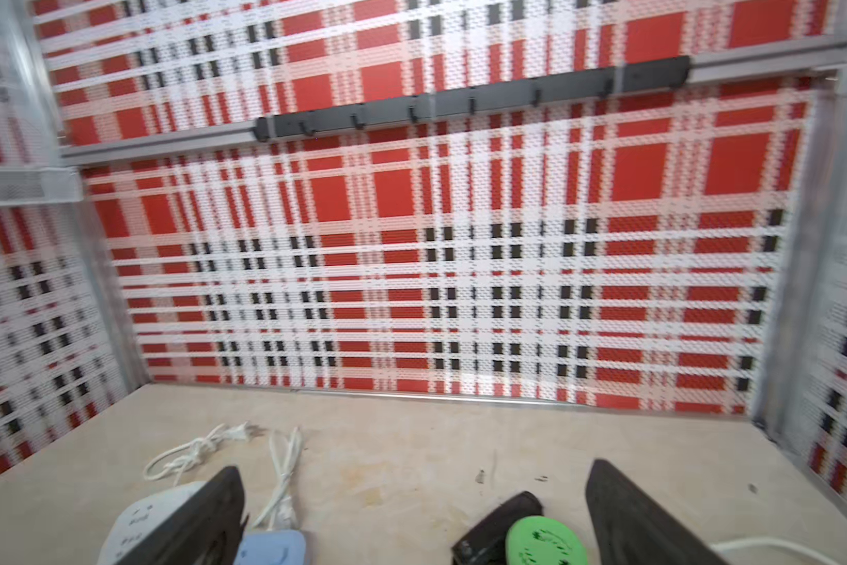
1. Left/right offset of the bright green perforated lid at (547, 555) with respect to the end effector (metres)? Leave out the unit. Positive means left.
-0.122
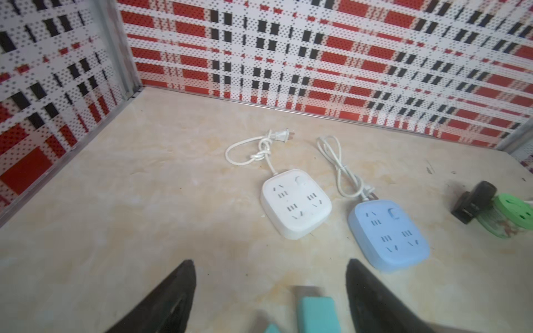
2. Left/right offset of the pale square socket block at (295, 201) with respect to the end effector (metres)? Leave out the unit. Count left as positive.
-0.042
